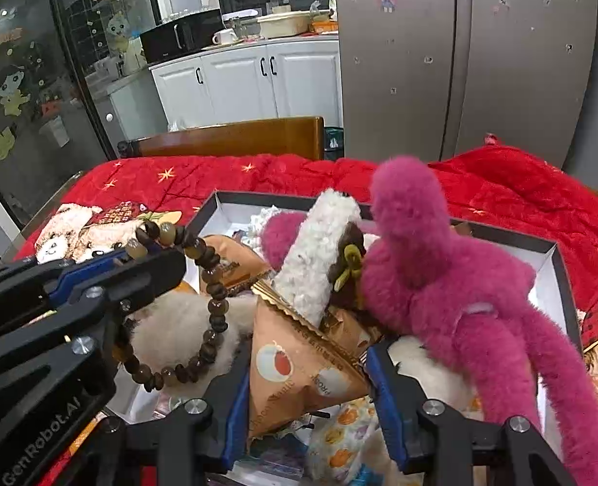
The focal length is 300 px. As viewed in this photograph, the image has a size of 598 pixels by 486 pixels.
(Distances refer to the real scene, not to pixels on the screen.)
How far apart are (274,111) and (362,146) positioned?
27.69 inches

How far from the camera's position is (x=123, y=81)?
1.62 meters

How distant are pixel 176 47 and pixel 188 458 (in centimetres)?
200.5

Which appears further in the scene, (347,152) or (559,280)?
(347,152)

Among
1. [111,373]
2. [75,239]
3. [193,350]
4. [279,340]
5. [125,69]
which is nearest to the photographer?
[111,373]

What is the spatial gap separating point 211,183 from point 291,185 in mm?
106

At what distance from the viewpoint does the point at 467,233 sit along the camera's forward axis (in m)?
0.18

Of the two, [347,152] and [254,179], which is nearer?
[254,179]

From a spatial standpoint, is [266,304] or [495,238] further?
[495,238]

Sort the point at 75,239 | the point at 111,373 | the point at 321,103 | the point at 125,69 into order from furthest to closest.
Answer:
the point at 125,69
the point at 321,103
the point at 75,239
the point at 111,373

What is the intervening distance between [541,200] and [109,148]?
209.0 centimetres

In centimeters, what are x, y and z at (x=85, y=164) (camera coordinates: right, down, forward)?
(-139.5, -54.6, 154.0)

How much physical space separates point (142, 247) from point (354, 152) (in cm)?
117.0

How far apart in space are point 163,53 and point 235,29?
479mm

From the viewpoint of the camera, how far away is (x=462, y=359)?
0.333 ft

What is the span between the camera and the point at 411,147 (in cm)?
106.6

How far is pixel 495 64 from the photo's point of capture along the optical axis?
68.6cm

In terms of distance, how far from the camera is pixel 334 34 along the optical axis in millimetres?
1207

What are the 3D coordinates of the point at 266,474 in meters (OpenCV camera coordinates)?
(-0.021, 0.133, 0.134)

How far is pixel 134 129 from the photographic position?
6.034ft

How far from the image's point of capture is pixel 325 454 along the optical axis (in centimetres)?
12.7

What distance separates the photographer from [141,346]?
12.7 cm

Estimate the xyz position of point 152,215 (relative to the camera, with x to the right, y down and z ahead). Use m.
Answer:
(-0.182, -0.038, 0.338)
